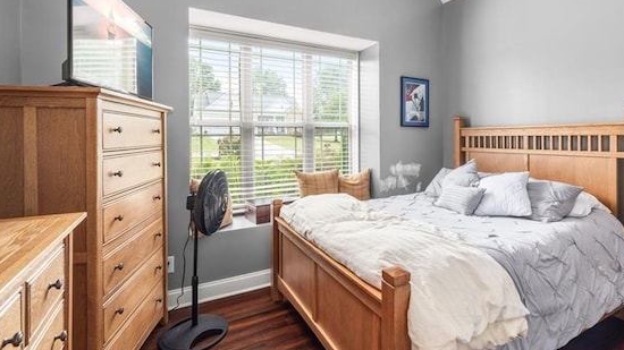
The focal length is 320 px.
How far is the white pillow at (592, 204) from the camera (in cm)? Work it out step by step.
Opposite edges: (568, 216), (610, 210)
Physical span ~ 29.1 cm
Span in pixels = sqrt((610 - 568)**2 + (216 - 210)**2) = 42 px
Distance from the camera = focal length * physical span / span in pixels = 320 * 29.1 / 42 = 221.7 cm
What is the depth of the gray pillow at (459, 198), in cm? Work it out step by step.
Opposite edges: (435, 201), (481, 200)
Physical span ~ 35.7 cm
Span in pixels = sqrt((481 - 435)**2 + (201 - 200)**2) = 46 px
Distance from the camera = focal length * physical span / span in pixels = 320 * 35.7 / 46 = 248.3 cm
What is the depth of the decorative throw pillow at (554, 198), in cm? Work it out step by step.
Opposite edges: (527, 190), (582, 190)
Physical span ~ 38.2 cm
Span in pixels = 582 - 527 = 55 px
Distance from the camera = focal length * physical span / span in pixels = 320 * 38.2 / 55 = 222.3 cm
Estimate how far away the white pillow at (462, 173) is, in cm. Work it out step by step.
Opposite edges: (442, 188), (477, 169)
Physical span ~ 34.7 cm
Span in pixels = sqrt((477 - 442)**2 + (188 - 169)**2) = 40 px
Distance from the camera = focal length * physical span / span in pixels = 320 * 34.7 / 40 = 277.6 cm
